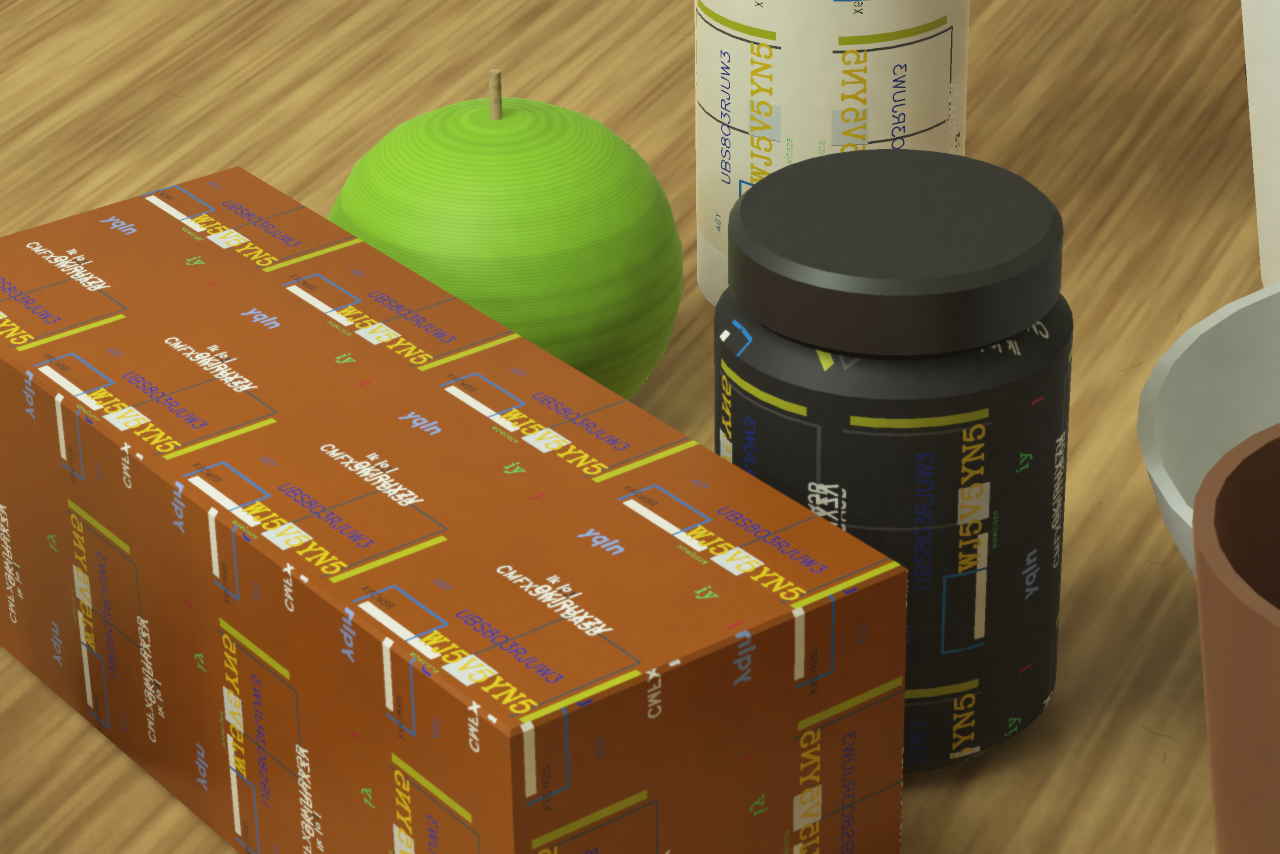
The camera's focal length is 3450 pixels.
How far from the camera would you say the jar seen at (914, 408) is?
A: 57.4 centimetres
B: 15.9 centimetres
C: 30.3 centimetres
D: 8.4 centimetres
A
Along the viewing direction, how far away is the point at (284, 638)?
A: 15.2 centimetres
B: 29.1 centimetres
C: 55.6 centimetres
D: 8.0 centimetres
C
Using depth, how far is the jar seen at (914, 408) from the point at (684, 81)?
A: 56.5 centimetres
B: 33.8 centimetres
B
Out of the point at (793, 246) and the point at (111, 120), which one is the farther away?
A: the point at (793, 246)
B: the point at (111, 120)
B
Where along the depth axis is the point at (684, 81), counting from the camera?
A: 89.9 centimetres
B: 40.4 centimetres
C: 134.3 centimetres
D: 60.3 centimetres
A
